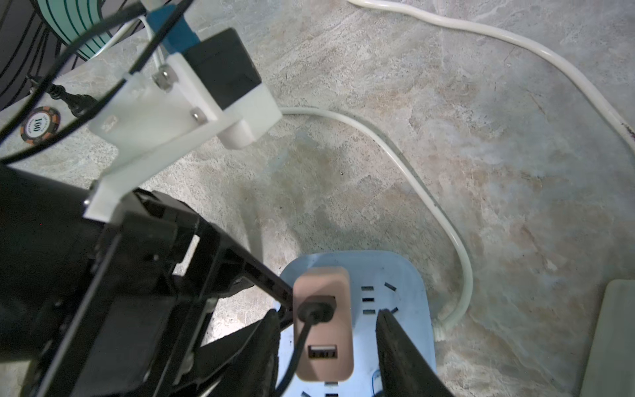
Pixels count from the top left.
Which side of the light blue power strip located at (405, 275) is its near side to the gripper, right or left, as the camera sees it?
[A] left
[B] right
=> [A]
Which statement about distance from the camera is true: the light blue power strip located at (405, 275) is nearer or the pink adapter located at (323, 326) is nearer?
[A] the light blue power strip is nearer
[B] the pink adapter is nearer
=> [B]
